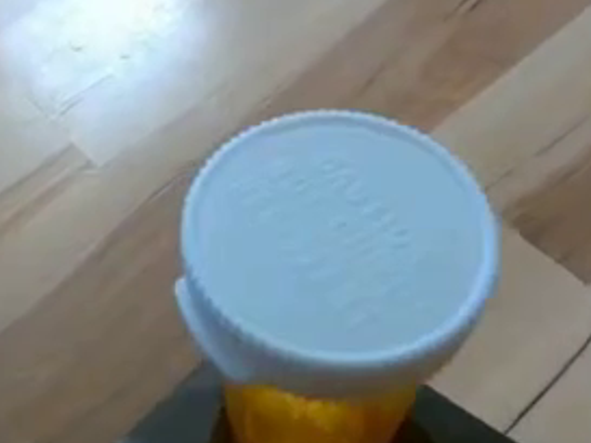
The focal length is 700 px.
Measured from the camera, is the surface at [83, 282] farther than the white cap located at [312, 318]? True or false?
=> true
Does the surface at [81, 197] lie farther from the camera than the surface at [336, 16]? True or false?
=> false
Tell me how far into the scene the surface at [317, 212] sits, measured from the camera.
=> 0.064 meters
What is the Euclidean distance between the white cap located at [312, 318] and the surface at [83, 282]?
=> 0.090 meters
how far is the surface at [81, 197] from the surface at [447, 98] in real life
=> 0.082 meters
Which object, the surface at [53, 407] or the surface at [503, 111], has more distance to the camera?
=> the surface at [503, 111]
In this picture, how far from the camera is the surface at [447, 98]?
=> 0.156 meters
